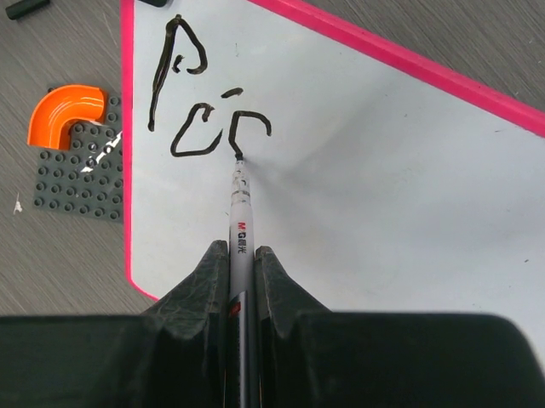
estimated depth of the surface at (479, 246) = 0.19 m.
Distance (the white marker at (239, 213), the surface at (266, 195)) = 0.06 m.
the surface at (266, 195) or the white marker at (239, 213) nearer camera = The white marker at (239, 213).
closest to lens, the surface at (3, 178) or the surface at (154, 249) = The surface at (154, 249).
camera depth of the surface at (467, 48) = 0.37 m.
